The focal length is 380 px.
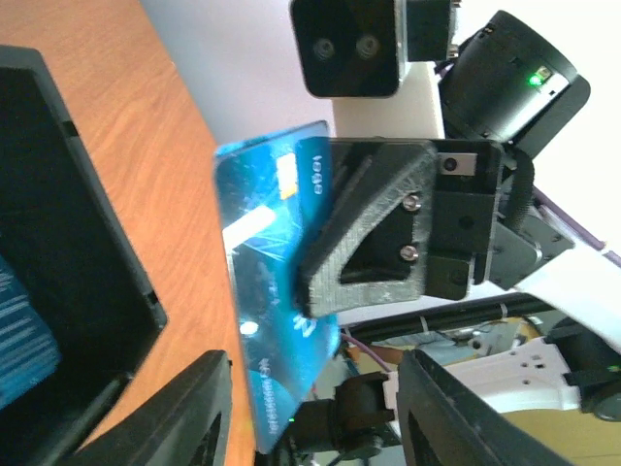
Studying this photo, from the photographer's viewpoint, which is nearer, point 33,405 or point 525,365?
point 33,405

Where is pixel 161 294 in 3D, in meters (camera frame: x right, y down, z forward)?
(-0.126, 0.052, 0.328)

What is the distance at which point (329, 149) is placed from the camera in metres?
0.12

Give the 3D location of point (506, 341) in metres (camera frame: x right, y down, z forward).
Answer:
(0.429, 0.231, 0.813)

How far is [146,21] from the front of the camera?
0.41 metres

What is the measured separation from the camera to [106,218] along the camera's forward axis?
18.0 centimetres

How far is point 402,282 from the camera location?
0.494 ft

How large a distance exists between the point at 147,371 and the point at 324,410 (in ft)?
0.88

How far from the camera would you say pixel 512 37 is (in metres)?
0.19

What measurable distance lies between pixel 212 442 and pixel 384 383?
1.391 feet

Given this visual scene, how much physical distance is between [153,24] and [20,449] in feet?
1.55

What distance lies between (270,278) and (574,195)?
676 mm

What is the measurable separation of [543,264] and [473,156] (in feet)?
0.50

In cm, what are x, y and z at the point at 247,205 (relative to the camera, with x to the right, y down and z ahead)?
(-1.3, -0.7, 8.6)

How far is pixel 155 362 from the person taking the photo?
0.30 metres

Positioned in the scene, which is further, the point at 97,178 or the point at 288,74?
the point at 288,74

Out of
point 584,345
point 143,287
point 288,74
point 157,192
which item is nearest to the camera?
point 143,287

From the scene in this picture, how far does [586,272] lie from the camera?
0.28m

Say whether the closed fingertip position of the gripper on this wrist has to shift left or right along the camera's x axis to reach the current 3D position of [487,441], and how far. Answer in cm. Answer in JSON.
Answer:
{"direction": "right", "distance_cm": 2.5}

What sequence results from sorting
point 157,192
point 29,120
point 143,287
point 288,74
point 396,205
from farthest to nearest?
1. point 288,74
2. point 157,192
3. point 143,287
4. point 29,120
5. point 396,205

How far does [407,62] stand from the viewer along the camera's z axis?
0.496ft

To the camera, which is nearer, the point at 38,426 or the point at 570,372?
the point at 38,426

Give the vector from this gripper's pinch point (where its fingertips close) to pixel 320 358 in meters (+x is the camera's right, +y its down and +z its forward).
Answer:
(0.003, 0.007, 0.033)

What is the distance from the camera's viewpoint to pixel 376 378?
0.48 m

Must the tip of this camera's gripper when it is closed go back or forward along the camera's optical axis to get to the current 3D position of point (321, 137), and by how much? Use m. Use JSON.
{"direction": "forward", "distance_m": 0.020}

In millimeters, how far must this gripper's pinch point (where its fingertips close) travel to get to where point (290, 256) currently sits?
31

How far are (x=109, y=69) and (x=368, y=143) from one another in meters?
0.29
